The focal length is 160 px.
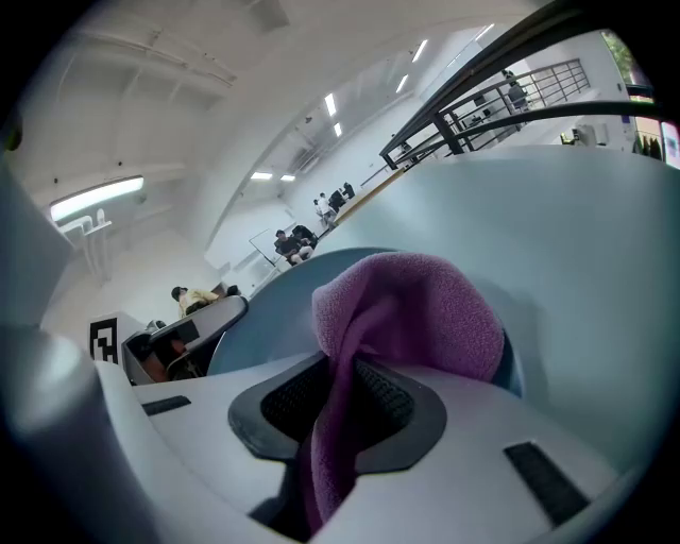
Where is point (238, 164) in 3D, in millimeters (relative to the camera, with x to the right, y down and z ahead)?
(-1599, -1709, 1950)

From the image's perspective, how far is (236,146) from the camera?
180.5 centimetres

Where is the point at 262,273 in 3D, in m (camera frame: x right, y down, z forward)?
(-1.998, -0.014, 3.841)

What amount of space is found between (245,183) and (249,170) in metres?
0.288

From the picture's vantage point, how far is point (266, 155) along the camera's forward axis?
6.604 ft

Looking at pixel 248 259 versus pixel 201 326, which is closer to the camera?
pixel 201 326

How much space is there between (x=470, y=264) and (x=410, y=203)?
0.341m

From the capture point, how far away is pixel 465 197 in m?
0.252

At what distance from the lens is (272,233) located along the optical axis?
4.887 m

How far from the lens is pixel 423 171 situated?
2.011 feet

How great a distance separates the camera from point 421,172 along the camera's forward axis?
24.37 inches

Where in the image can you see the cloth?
(420, 320)

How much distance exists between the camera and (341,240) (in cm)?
69.5

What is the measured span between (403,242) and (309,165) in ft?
23.786

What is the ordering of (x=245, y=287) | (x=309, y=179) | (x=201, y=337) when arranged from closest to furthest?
(x=201, y=337) < (x=245, y=287) < (x=309, y=179)

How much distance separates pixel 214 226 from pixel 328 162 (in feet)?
17.332

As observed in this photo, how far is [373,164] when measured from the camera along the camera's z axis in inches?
218.86
